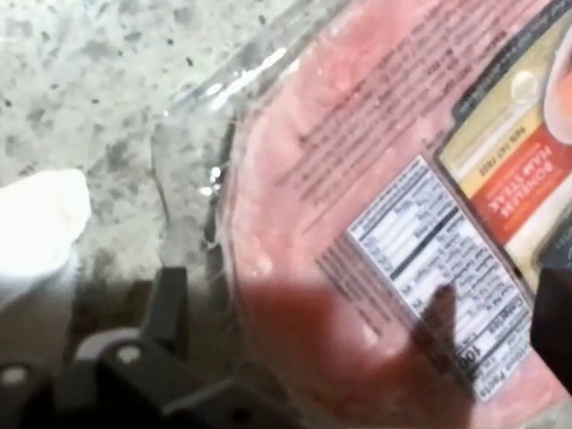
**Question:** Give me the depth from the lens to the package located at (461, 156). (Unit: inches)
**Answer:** 8.2 in

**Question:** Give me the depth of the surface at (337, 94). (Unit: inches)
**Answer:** 7.4 in

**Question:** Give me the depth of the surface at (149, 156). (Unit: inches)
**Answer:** 6.8 in

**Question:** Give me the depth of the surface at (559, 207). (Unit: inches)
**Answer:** 8.9 in

